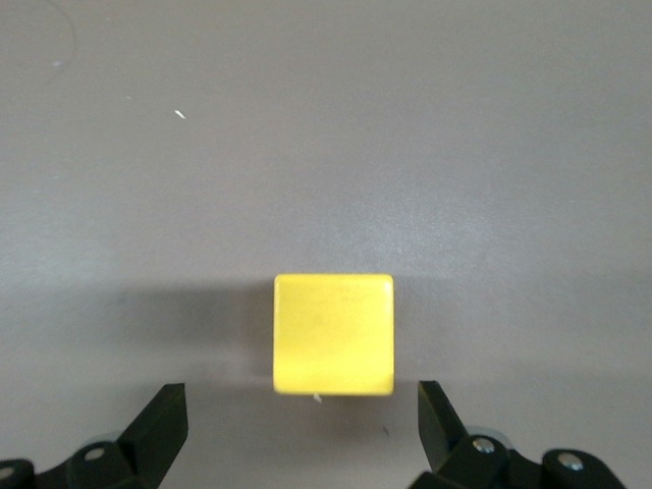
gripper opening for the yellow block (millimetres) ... 50
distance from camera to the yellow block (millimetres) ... 165
